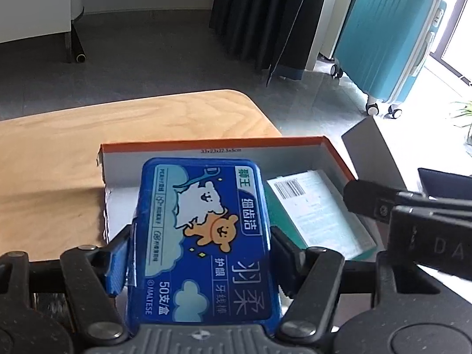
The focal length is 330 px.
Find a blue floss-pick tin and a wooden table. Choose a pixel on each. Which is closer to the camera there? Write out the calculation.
Blue floss-pick tin: at (203, 245), depth ≈ 12.3 cm
Wooden table: at (8, 157), depth ≈ 30.1 cm
Comparison: 12.3 < 30.1
Answer: blue floss-pick tin
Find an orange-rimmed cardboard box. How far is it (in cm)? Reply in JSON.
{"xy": [292, 142], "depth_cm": 31.5}
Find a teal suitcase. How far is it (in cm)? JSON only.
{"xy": [389, 34], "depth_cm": 106.3}
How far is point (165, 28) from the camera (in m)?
1.503
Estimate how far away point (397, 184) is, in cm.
14.6
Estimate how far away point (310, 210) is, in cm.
26.8
